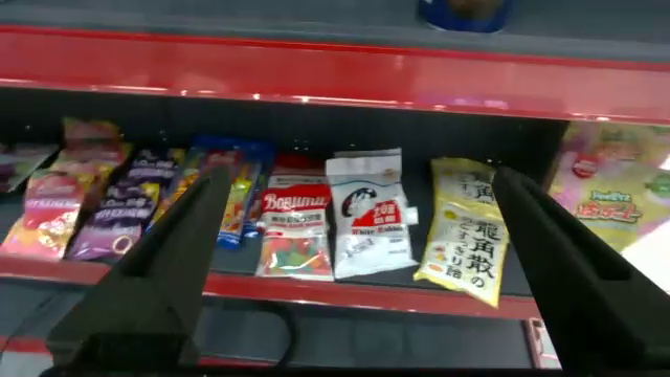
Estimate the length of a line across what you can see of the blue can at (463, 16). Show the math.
Actual size: about 5.6 cm
Opposite edges: (420, 16), (507, 16)
Size in pixels = 507 - 420 = 87 px
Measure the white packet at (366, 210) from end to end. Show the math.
Actual size: about 20.8 cm
Opposite edges: (359, 157), (375, 271)
Size in pixels = sqrt((375 - 359)^2 + (271 - 157)^2) = 115 px
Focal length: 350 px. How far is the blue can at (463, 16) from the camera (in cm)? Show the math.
Distance = focal length * actual size / size in pixels = 350 * 5.6 / 87 = 22.5 cm
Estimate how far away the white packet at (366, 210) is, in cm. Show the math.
Distance = focal length * actual size / size in pixels = 350 * 20.8 / 115 = 63.3 cm
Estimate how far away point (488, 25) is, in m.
0.226
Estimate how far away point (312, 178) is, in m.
0.655
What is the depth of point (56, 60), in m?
0.240
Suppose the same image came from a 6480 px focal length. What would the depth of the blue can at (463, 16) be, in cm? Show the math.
Distance = focal length * actual size / size in pixels = 6480 * 5.6 / 87 = 417.1 cm
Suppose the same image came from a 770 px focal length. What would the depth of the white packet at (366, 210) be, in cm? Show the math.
Distance = focal length * actual size / size in pixels = 770 * 20.8 / 115 = 139.3 cm
